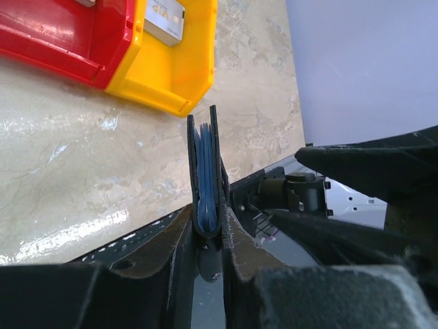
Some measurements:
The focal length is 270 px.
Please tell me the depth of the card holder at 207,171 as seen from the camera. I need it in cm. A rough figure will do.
about 13 centimetres
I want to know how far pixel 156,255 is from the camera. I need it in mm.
about 80 millimetres
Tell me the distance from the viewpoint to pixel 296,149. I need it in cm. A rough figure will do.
about 71 centimetres
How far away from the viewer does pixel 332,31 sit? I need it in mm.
about 661 millimetres
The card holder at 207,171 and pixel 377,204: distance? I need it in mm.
about 382 millimetres
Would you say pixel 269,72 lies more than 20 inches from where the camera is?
yes
